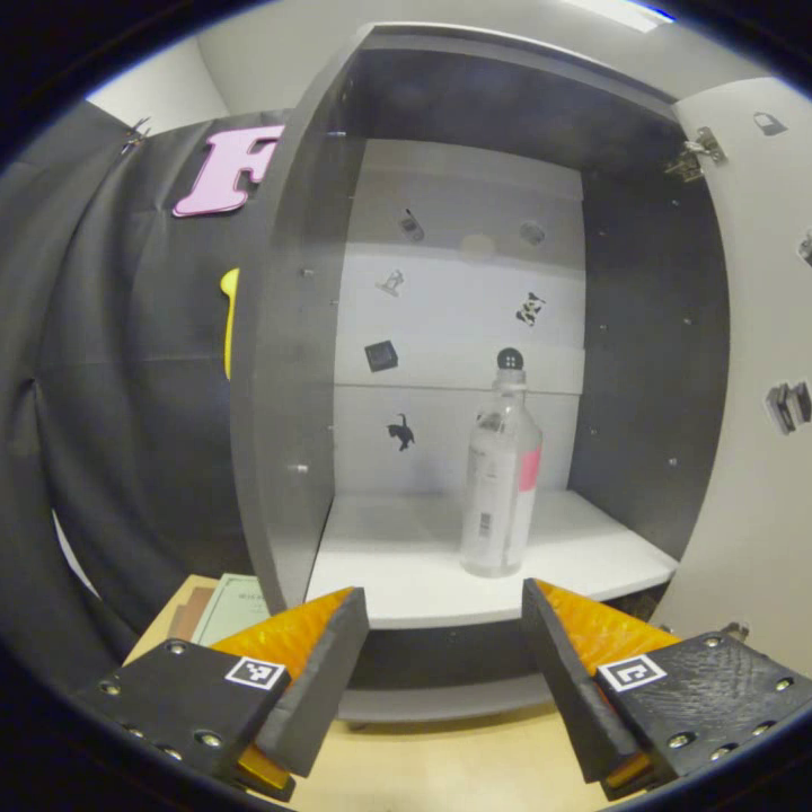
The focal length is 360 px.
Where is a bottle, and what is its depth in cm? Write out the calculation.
Position in the image: (500, 480)
Endpoints: (468, 468), (537, 476)
Apparent span = √((537 - 468)² + (476 - 468)²) = 69 px
True span ≈ 6.0 cm
Depth = focal length · true span / apparent span = 360 · 6.0 / 69 = 31.3 cm
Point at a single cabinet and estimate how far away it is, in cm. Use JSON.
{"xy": [289, 371], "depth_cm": 23.7}
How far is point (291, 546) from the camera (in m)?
0.228
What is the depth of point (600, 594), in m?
0.273
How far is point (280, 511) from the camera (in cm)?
21.1
